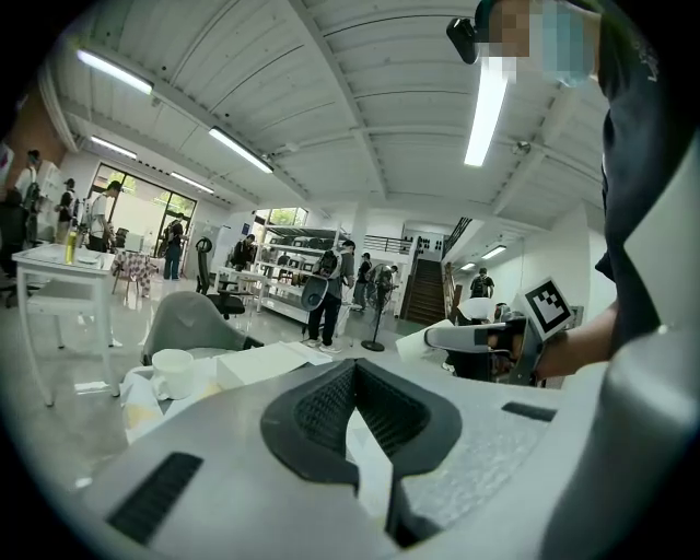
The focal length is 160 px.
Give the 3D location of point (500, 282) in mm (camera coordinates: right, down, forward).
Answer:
(4151, 133, 3707)

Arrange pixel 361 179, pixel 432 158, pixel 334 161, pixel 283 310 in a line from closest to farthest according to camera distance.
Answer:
pixel 432 158
pixel 334 161
pixel 361 179
pixel 283 310

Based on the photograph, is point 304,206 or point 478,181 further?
point 304,206

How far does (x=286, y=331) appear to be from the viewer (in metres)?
2.581

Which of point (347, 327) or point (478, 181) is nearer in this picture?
point (478, 181)

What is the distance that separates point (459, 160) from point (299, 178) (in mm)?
3052

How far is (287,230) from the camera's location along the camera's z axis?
11.143ft

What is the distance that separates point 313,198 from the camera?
3.772 metres

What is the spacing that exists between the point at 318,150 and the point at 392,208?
1.704 m

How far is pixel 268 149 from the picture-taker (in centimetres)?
226.8

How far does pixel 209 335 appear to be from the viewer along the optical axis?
2.145 feet

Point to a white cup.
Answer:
(173, 373)

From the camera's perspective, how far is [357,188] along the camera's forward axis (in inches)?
127.83

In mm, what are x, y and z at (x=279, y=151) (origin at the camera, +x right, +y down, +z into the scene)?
(-1243, -2189, 2317)

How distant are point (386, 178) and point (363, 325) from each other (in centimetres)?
283.6

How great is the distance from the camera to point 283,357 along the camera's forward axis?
1.581ft

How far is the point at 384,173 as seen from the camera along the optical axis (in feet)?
8.349

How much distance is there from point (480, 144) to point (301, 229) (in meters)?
3.081

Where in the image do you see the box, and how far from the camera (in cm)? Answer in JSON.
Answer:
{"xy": [264, 362], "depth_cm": 41.7}
